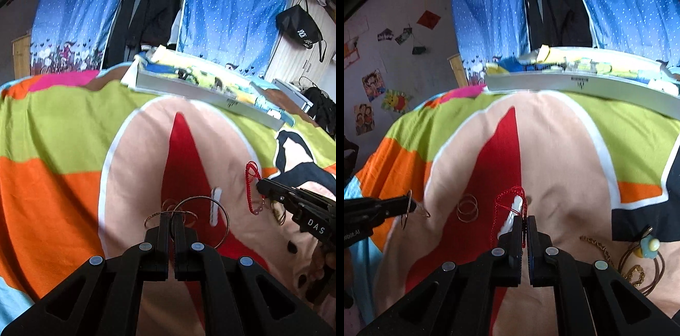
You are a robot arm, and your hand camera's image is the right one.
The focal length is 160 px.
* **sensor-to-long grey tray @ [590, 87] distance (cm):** 17
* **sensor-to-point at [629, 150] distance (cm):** 13
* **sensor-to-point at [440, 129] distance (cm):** 32
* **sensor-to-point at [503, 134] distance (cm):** 22
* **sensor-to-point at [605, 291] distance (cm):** 4
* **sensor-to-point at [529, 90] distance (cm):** 24
